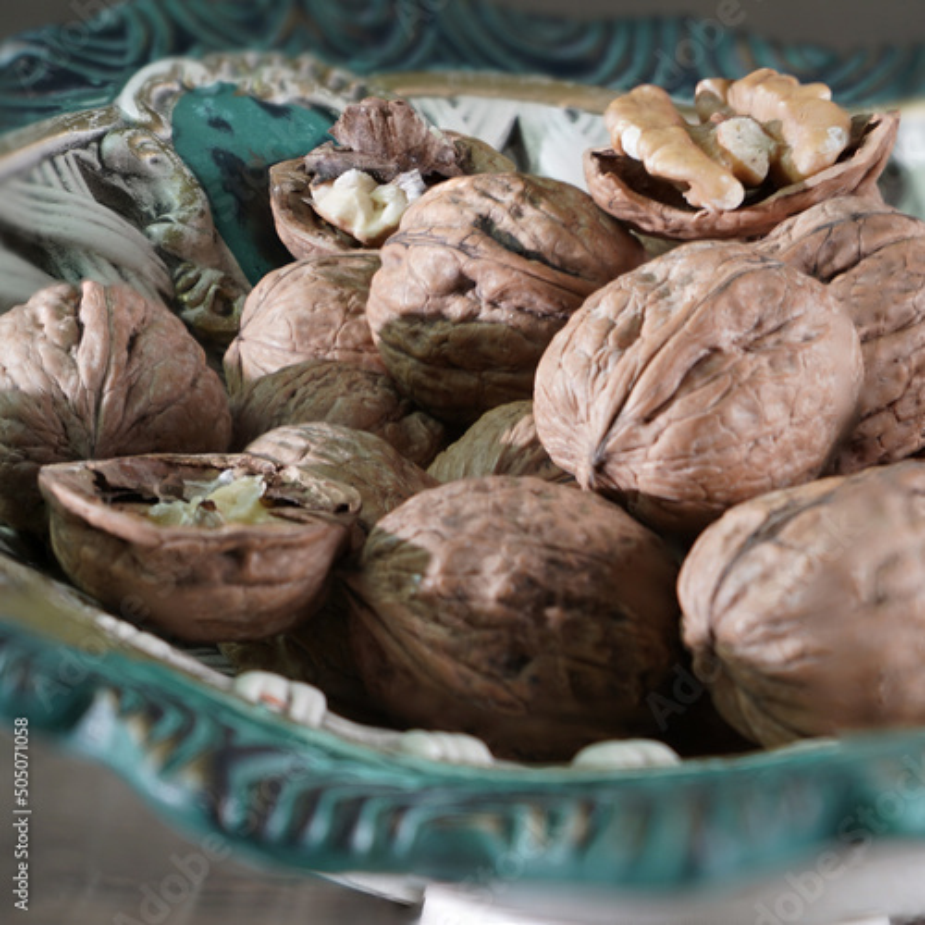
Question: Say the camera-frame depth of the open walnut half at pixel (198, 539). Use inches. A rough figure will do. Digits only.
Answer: 8

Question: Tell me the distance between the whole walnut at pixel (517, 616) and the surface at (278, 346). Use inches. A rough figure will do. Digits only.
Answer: 4

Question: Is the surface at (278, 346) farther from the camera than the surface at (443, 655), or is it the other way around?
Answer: surface at (278, 346)

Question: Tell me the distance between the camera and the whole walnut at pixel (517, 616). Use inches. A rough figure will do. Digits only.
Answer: 8

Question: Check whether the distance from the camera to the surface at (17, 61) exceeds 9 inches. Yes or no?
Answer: Yes

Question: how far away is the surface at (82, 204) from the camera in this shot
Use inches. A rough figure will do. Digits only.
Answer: 12

